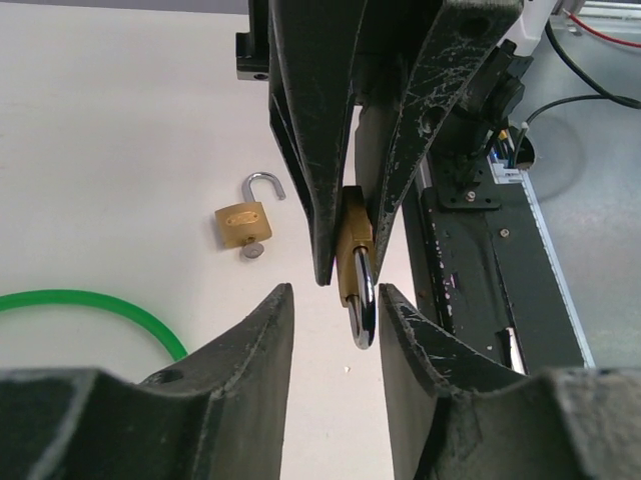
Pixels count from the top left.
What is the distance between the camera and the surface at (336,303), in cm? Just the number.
40.5

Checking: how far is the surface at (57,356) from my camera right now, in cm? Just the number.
36.9

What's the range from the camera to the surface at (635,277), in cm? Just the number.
43.2

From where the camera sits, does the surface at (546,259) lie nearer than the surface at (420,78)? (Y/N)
N.

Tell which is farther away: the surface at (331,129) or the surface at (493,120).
surface at (493,120)

